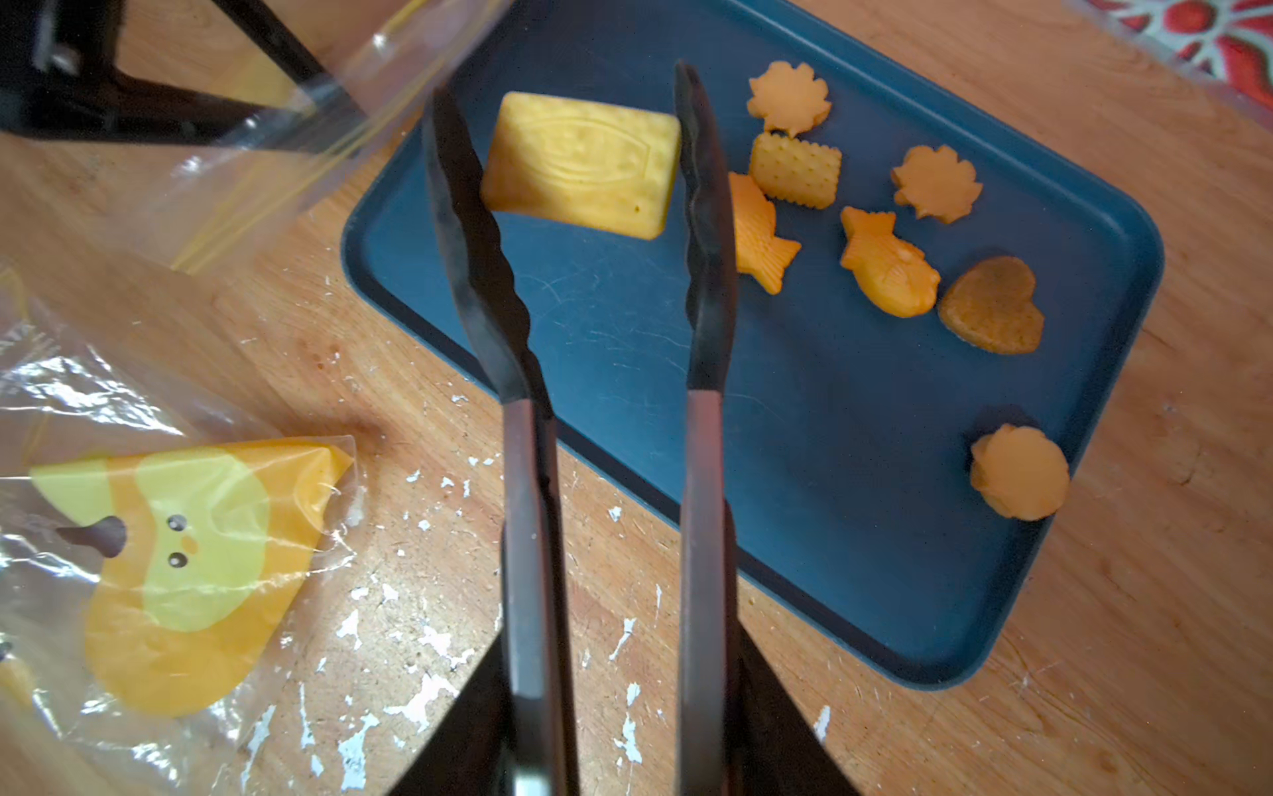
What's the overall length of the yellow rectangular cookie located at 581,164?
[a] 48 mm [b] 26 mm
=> [a]
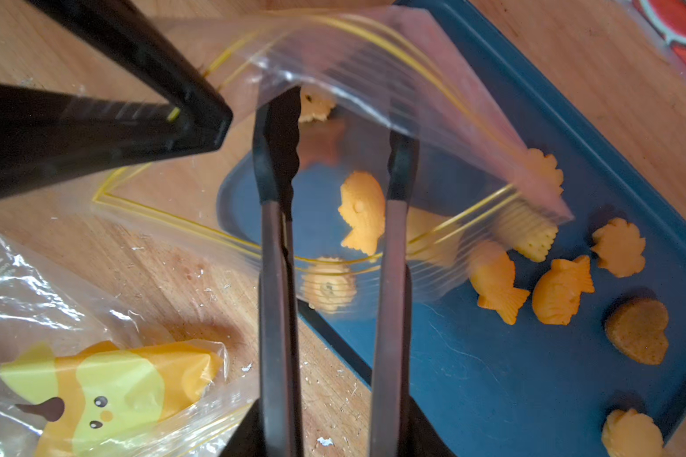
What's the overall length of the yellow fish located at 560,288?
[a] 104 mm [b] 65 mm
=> [b]
